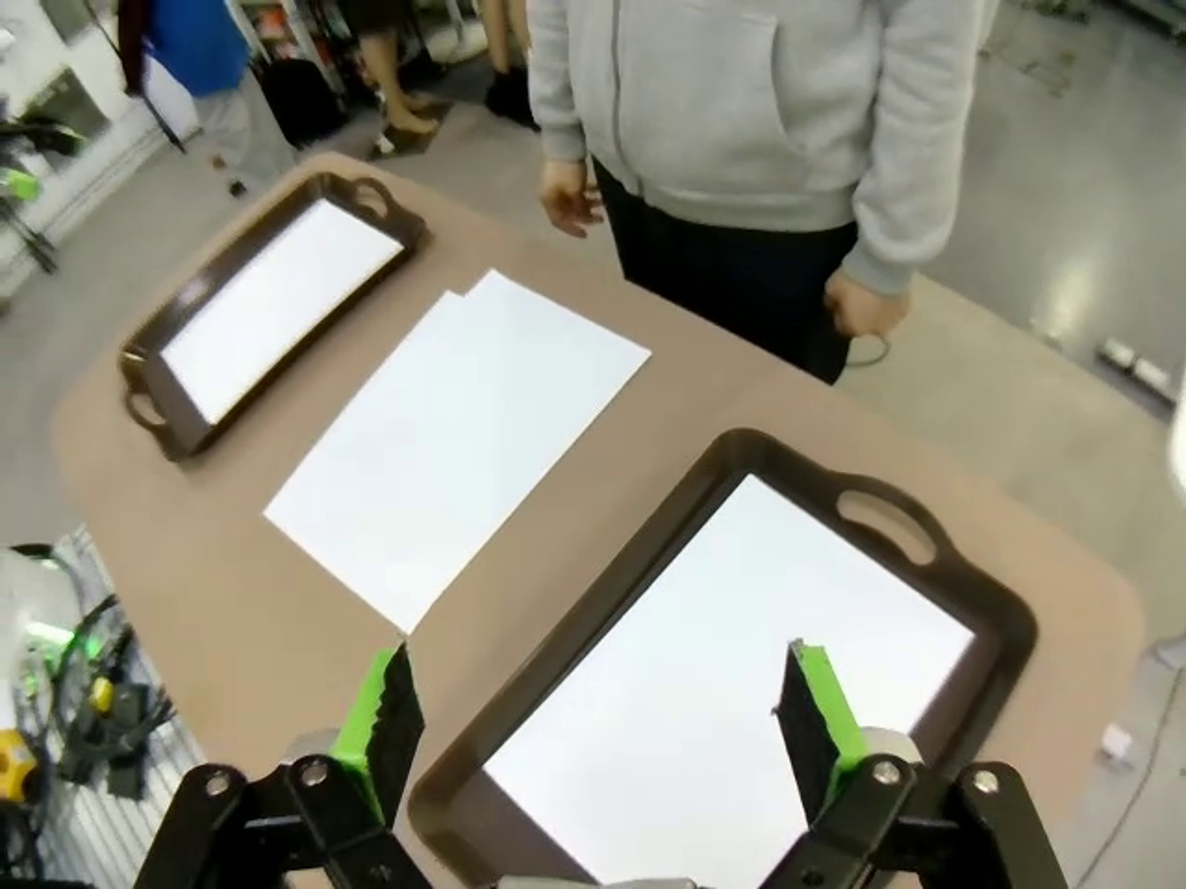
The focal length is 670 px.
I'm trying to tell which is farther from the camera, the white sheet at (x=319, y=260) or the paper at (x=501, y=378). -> white sheet
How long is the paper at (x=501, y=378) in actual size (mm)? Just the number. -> 325
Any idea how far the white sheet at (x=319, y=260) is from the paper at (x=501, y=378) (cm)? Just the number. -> 33.1
